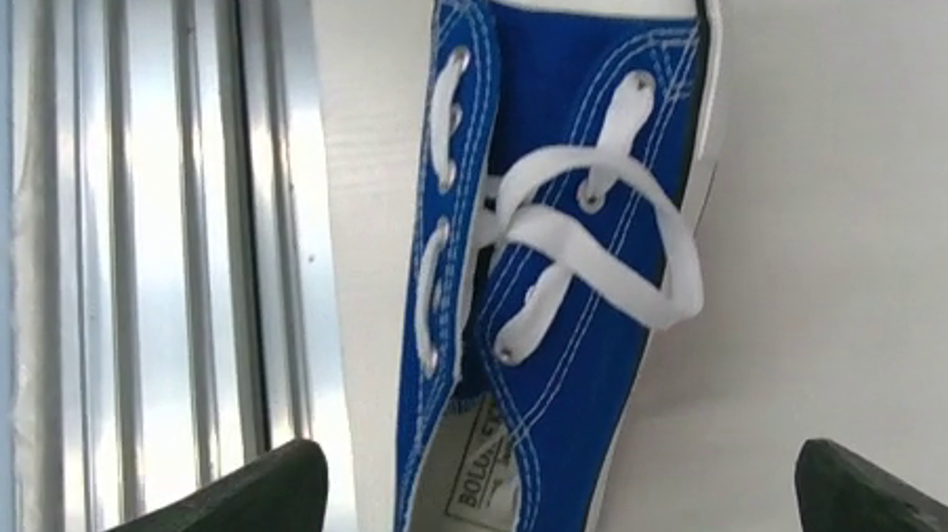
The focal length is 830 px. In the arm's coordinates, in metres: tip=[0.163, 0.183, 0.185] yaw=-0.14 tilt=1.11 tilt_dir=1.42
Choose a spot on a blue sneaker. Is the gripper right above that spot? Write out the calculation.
Blue sneaker: at (572, 131)
Going straight down, the gripper lands at: (555, 491)
Error right in the image ~ 0.004 m
Error up in the image ~ 0.091 m
Image right, in the arm's axes = (cos(yaw), sin(yaw)) = (cos(-0.14), sin(-0.14)) = (0.990, -0.140)
Image up, in the arm's axes = (-sin(yaw), cos(yaw)) = (0.140, 0.990)
Move = error right * image right + error up * image up = 0.004 * (0.990, -0.140) + 0.091 * (0.140, 0.990) = (0.017, 0.090) m
Goal = tip + move = (0.163, 0.183) + (0.017, 0.090) = (0.180, 0.273) m
Length of the move = sqrt(0.017**2 + 0.090**2) = 0.092 m
Lined up (within 0.02 m)? 0.092 >= 0.02, so no
